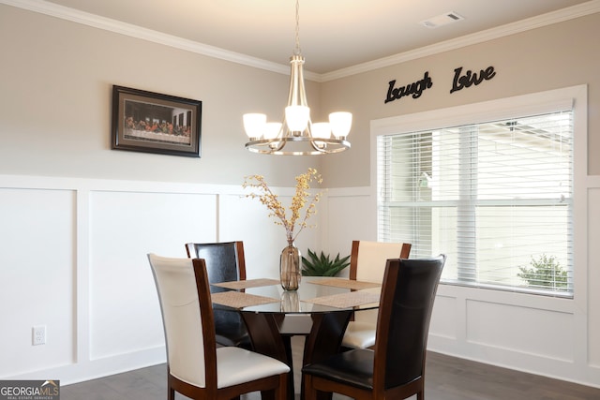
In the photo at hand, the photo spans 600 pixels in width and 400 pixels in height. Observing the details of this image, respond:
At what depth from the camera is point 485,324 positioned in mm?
4078

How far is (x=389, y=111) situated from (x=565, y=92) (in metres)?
1.51

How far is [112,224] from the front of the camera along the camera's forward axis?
3844 millimetres

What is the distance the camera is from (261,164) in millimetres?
4855

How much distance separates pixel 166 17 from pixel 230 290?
2.05m

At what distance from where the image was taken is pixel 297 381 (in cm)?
354

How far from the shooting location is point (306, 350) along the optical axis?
278 centimetres

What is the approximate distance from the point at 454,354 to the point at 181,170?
2.64 meters

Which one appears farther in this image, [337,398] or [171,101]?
[171,101]

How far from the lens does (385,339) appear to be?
7.23ft

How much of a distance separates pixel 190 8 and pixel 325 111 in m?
2.05

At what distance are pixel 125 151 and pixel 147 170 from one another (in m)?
0.23

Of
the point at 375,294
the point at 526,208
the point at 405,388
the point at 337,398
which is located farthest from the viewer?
the point at 526,208

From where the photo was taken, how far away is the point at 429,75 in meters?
4.45

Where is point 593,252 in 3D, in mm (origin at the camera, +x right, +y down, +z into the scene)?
(1961, 350, 3529)

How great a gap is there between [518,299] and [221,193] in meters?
2.48

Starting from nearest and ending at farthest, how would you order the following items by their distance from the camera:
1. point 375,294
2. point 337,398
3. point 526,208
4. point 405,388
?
1. point 405,388
2. point 375,294
3. point 337,398
4. point 526,208

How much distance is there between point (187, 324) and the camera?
2.27m

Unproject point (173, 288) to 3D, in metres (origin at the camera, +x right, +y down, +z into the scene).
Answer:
(-0.55, 0.38, 2.30)

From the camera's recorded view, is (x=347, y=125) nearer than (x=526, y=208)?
Yes

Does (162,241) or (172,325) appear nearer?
(172,325)

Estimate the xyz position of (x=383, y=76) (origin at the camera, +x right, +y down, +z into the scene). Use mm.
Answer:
(761, -1122, 4797)

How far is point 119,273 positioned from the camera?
388cm
